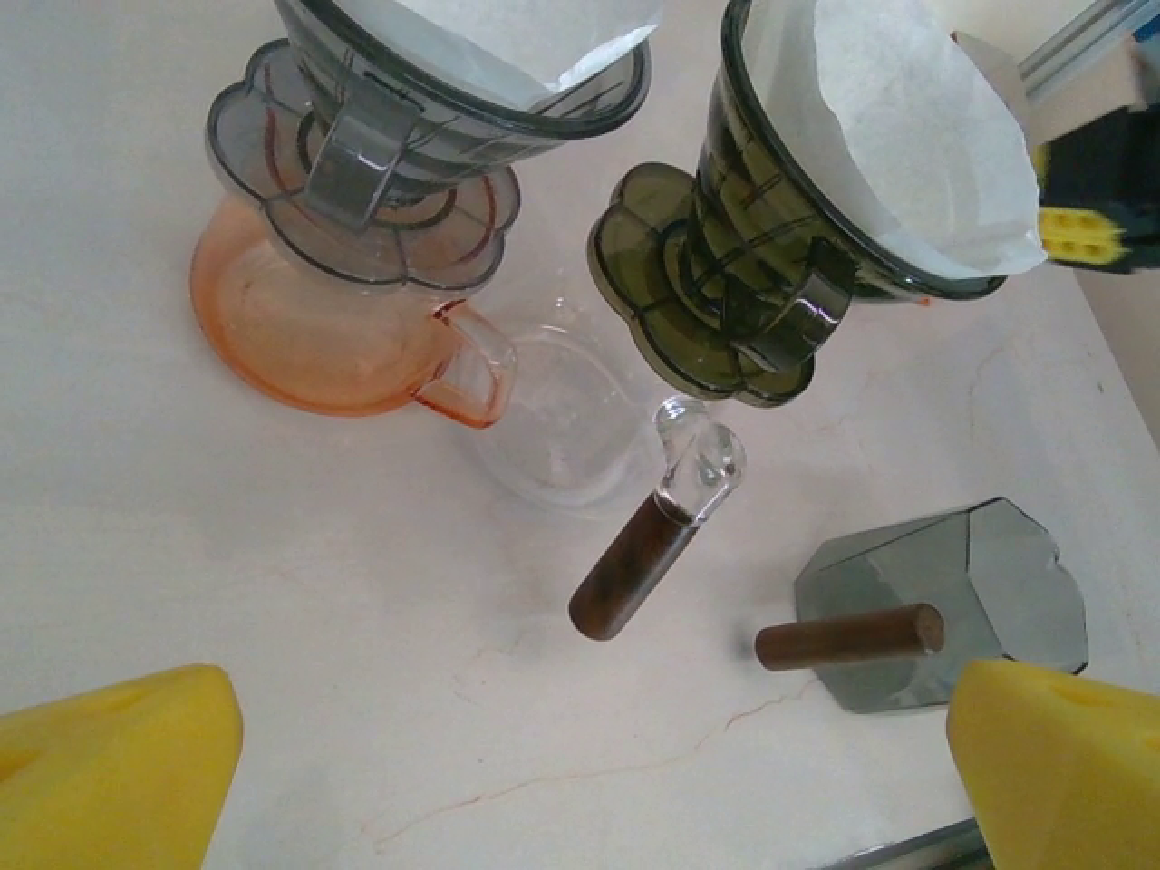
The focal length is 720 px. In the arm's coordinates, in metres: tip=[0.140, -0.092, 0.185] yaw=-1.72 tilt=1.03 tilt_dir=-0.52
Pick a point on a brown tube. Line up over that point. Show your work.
Brown tube: pixel (899, 633)
Where the gripper would land: (314, 763)
Gap right in the image ≈ 0.188 m
Gap up in the image ≈ 0.043 m
Image right, in the arm's axes = (cos(yaw), sin(yaw)) = (cos(-1.72), sin(-1.72)) = (-0.149, -0.989)
Image up, in the arm's axes = (-sin(yaw), cos(yaw)) = (0.989, -0.149)
Move = gap right * image right + gap up * image up = 0.188 * (-0.149, -0.989) + 0.043 * (0.989, -0.149) = (0.015, -0.192) m
Goal = tip + move = (0.140, -0.092) + (0.015, -0.192) = (0.155, -0.284) m
Distance to move = sqrt(0.015^2 + (-0.192)^2) = 0.193 m
Lined up before the move (within 0.02 m)? 0.193 >= 0.02, so no
